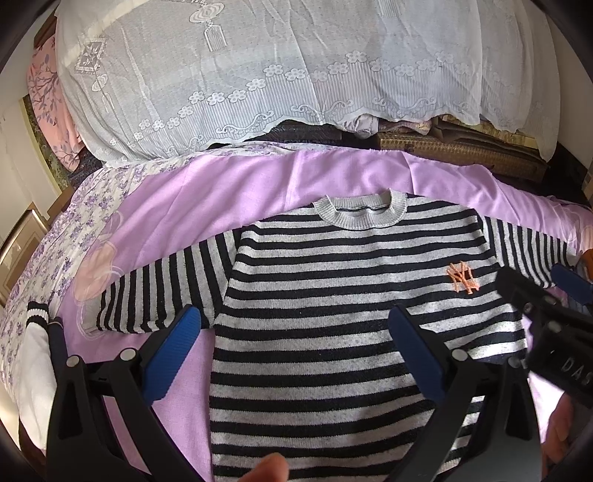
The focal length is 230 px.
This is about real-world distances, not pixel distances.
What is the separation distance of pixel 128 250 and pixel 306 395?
15.67 inches

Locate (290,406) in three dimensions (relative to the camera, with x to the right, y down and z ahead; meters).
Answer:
(-0.003, 0.167, 0.191)

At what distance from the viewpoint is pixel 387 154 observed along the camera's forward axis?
435mm

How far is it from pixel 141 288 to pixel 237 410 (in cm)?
23.1

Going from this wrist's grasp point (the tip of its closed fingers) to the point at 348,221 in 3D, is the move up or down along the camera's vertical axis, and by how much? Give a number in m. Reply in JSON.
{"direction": "up", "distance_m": 0.070}

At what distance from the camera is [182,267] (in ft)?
1.023

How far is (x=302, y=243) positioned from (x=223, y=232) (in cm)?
12.5

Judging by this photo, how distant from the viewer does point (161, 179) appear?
1.667 feet

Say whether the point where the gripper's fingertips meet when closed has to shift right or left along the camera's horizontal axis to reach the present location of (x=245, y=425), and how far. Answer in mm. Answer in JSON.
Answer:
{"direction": "left", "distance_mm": 50}

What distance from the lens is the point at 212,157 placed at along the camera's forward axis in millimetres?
514

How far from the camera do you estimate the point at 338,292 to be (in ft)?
0.908

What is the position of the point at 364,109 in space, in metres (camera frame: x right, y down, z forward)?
(0.186, -0.352, 0.508)

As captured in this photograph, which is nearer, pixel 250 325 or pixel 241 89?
pixel 250 325

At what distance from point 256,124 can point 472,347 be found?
695mm

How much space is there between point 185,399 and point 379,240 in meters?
0.340

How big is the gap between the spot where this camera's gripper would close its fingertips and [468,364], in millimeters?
98

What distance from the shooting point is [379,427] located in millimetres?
159

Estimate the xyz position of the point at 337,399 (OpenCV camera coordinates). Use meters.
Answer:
(0.044, 0.159, 0.191)

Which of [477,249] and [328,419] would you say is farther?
[477,249]

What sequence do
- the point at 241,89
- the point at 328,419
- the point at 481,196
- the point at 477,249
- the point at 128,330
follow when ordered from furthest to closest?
the point at 241,89 → the point at 481,196 → the point at 477,249 → the point at 128,330 → the point at 328,419

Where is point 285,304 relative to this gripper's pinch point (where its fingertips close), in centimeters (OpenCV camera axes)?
(-1.0, 4.0, 14.1)

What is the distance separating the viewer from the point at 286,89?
1.687ft

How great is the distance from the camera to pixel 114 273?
33.0cm

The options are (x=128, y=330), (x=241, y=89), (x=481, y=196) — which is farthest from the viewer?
(x=241, y=89)

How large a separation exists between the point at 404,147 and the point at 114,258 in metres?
0.741

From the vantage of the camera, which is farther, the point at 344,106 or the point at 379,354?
the point at 344,106

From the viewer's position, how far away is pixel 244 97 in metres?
0.533
